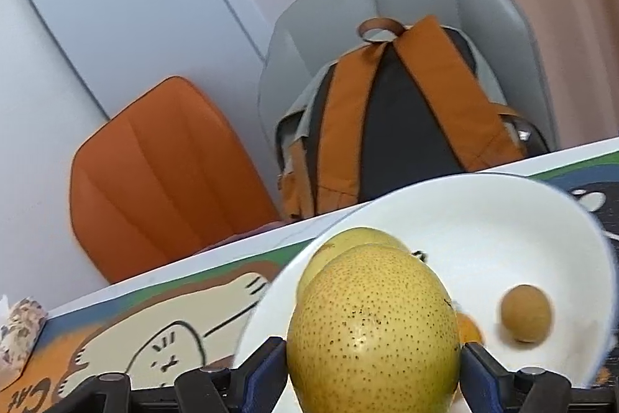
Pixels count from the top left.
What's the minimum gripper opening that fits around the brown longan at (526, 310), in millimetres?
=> 24 millimetres, roughly.
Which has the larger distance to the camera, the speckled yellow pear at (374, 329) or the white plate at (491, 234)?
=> Looks like the white plate.
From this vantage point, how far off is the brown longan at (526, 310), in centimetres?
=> It's about 20.1 centimetres away.
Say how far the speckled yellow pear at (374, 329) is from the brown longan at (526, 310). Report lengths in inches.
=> 4.2 inches or so.
